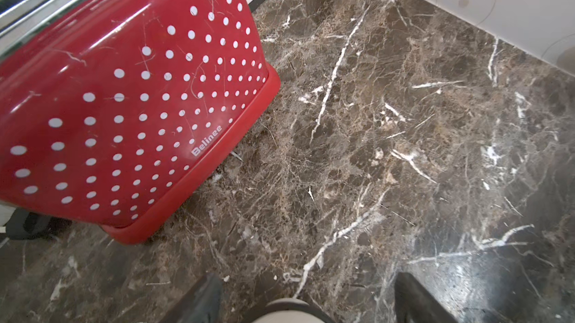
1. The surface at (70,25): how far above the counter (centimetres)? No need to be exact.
roughly 19 centimeters
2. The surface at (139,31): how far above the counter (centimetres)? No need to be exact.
roughly 18 centimeters
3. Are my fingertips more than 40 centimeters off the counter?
no
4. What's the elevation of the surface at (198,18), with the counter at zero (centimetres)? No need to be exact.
roughly 16 centimeters
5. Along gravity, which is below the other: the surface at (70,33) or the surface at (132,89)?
the surface at (132,89)
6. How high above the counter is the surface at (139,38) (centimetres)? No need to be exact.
roughly 17 centimeters
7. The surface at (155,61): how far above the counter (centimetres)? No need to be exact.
roughly 16 centimeters
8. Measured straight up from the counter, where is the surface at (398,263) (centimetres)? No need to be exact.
roughly 0 centimeters
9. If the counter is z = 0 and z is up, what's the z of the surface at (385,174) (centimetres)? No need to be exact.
roughly 0 centimeters
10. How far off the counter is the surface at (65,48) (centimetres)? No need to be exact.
roughly 19 centimeters
